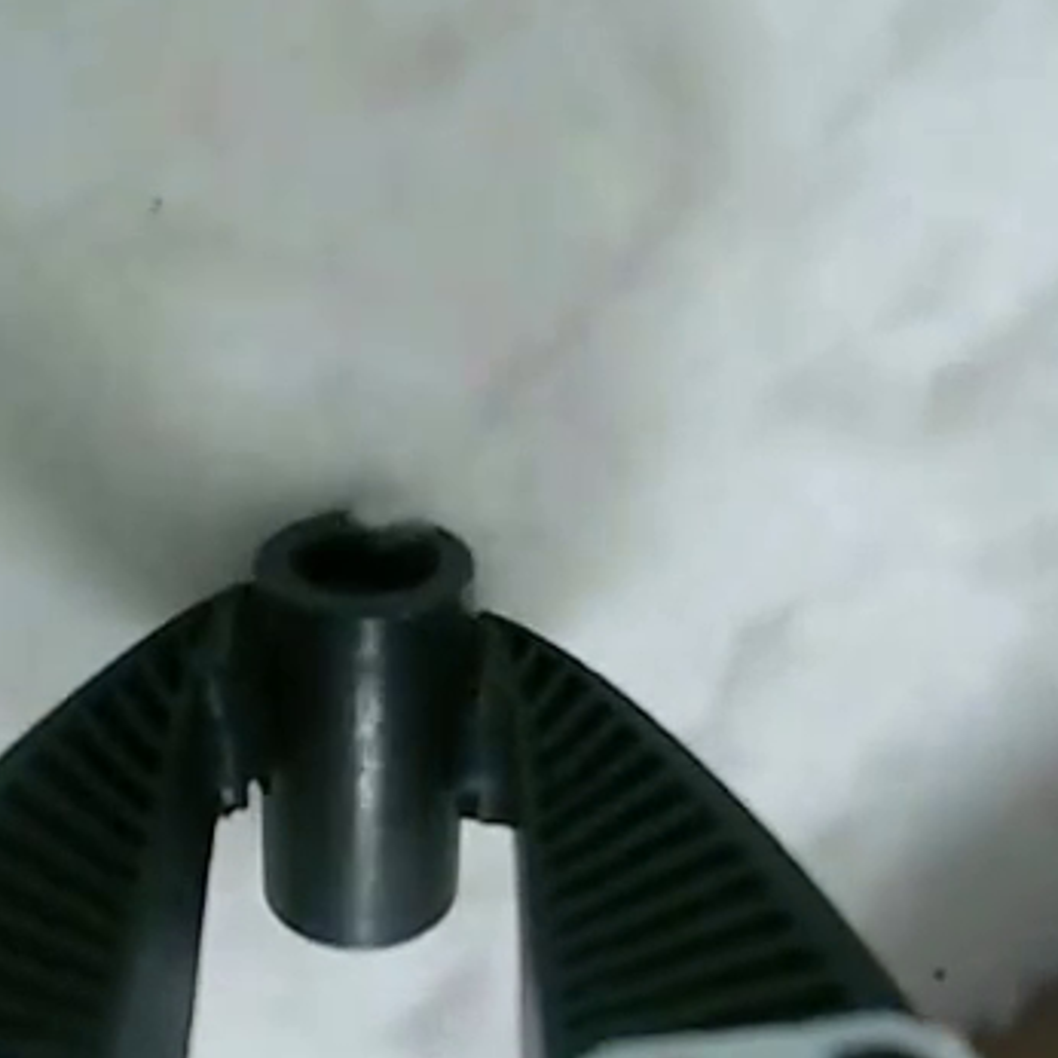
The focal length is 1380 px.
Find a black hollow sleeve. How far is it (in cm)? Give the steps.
Location: (359, 775)
Endpoints: (359, 527), (359, 946)
Size in the image = 946 − 527 = 419 px
True size ≈ 4.1 cm
Depth = focal length × true size / size in the image = 1380 × 4.1 / 419 = 13.5 cm
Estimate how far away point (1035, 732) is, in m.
0.156
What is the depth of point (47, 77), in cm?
11.8
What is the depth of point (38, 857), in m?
0.100
